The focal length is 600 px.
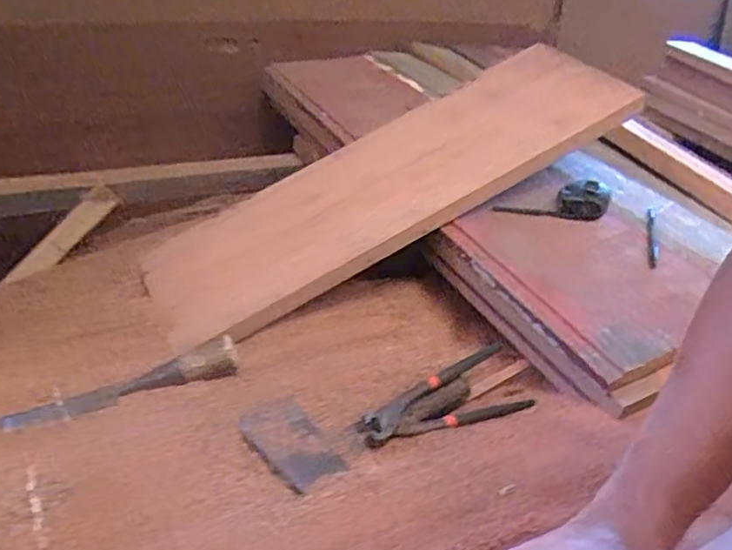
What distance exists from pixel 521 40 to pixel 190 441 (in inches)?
61.09

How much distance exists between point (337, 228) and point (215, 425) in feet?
1.12

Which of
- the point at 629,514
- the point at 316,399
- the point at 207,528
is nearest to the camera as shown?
the point at 629,514

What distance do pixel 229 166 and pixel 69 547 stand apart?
32.40 inches

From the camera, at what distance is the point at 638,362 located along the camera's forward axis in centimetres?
63.0

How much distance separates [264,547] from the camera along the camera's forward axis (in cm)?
47.5

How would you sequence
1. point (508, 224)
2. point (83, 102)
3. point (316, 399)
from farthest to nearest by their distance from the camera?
point (83, 102) > point (508, 224) > point (316, 399)

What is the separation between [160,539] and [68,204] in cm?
72.7

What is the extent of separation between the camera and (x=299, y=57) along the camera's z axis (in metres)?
1.34

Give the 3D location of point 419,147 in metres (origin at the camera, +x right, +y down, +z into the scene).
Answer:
(0.078, -0.188, 0.898)

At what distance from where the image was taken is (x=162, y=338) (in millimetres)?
724

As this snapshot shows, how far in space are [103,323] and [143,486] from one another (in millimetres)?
310

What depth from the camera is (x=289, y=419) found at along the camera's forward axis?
59.2cm

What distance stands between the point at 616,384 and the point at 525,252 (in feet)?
0.70

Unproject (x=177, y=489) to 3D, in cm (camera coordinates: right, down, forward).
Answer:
(-16.3, 18.5, 50.3)

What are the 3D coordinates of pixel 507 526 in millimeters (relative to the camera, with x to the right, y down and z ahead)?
(117, 209, 493)

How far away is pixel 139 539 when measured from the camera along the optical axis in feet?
1.52

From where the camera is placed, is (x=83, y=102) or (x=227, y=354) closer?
(x=227, y=354)

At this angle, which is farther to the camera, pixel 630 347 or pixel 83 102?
pixel 83 102

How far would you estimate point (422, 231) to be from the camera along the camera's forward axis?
2.648ft

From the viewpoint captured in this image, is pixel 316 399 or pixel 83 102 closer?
pixel 316 399

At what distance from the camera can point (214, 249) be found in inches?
32.23

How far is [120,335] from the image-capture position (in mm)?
724
